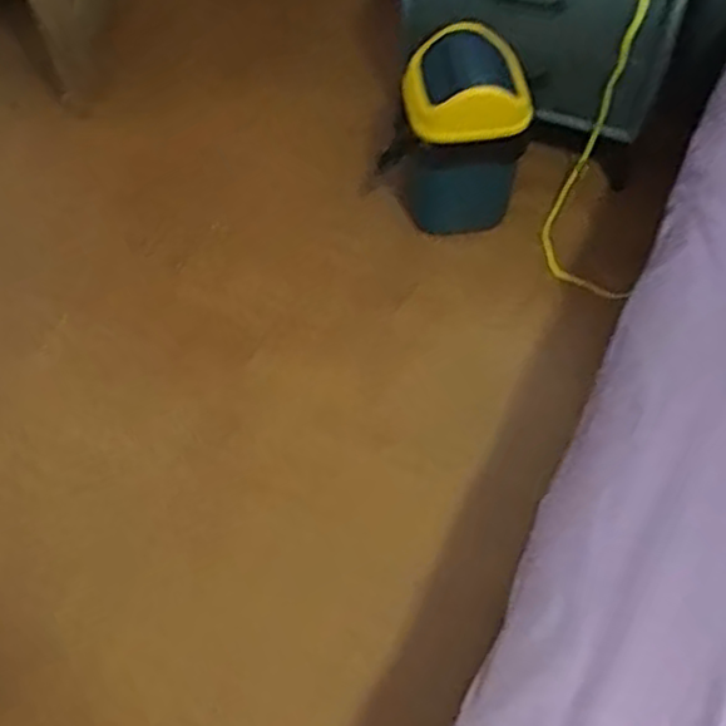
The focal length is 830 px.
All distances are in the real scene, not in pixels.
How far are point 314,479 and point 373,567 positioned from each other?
172 millimetres

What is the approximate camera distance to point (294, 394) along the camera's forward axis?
1458 mm

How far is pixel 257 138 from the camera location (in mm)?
1906

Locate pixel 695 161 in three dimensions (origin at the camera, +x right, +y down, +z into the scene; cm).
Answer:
(46.4, -28.7, 121.2)

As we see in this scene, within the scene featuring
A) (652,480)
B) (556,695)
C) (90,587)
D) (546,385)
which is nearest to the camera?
(556,695)

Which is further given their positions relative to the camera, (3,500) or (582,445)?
(3,500)

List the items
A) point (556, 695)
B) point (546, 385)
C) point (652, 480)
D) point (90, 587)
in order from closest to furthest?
1. point (556, 695)
2. point (652, 480)
3. point (90, 587)
4. point (546, 385)

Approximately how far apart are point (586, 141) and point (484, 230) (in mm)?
258

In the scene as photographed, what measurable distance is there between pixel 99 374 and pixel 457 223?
757 mm

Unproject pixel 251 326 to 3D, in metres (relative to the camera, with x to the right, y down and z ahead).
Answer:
(-0.209, -0.069, 1.522)

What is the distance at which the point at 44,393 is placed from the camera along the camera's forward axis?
1482mm

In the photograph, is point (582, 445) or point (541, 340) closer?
point (582, 445)

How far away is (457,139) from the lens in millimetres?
1457

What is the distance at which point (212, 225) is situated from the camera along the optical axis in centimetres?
170.1

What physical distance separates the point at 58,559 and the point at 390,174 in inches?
36.19

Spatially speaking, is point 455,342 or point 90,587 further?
point 455,342

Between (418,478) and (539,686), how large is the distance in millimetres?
632

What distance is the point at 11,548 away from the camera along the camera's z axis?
138.5 cm

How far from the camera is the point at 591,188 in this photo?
1.686m

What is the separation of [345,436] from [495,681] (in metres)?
0.666

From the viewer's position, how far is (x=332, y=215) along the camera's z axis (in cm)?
172.2

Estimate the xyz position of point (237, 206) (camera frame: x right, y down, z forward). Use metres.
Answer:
(-0.269, -0.335, 1.734)

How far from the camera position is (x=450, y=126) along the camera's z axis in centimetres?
144.1
